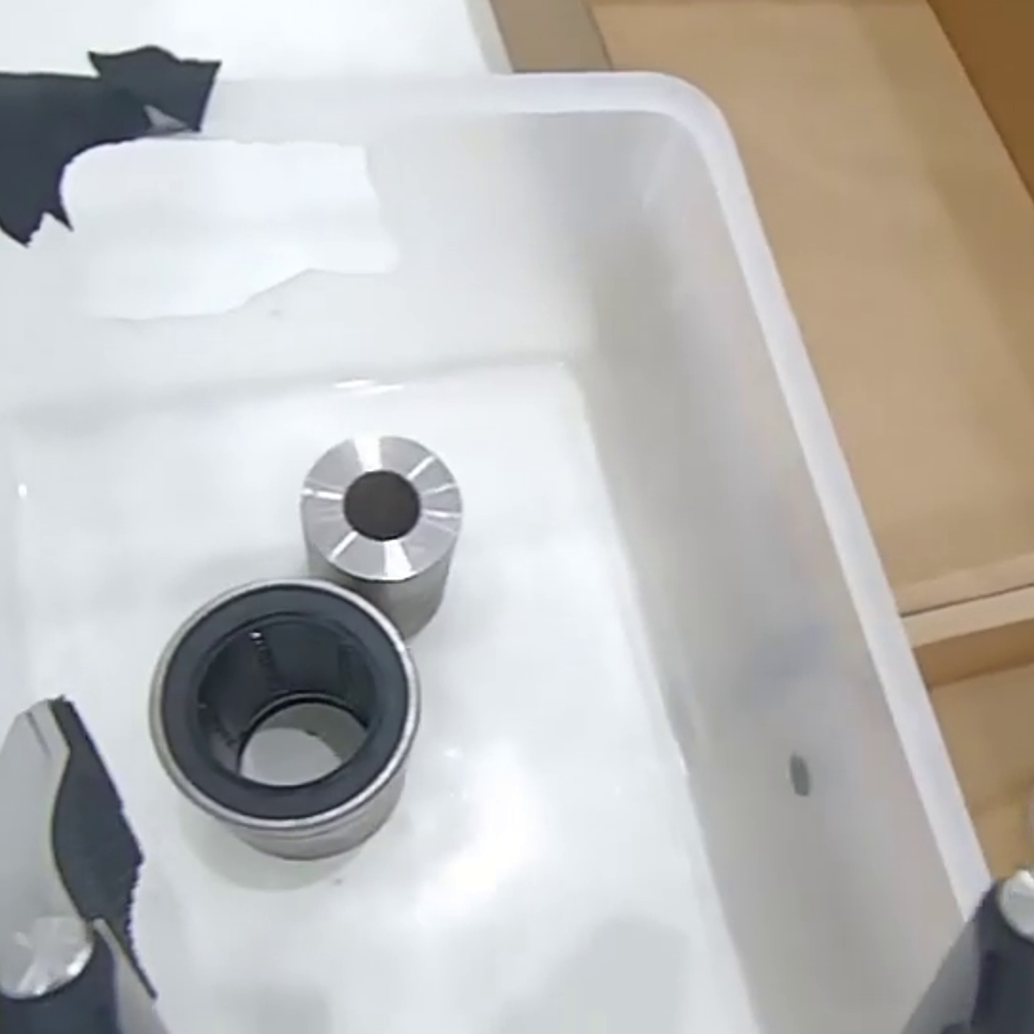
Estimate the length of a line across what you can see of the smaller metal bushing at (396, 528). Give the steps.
Physical size ≈ 4.0 cm
Endpoints: (310, 469), (450, 564)
Size in the image = √((450 − 310)² + (564 − 469)²) = 169 px
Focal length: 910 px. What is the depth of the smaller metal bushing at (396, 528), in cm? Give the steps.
Depth = focal length × physical size ÷ size in the image = 910 × 4.0 ÷ 169 = 21.5 cm
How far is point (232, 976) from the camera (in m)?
0.224
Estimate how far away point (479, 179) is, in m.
0.217
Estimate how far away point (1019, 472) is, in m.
0.317
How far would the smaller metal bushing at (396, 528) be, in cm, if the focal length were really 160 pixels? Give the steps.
Depth = focal length × physical size ÷ size in the image = 160 × 4.0 ÷ 169 = 3.8 cm
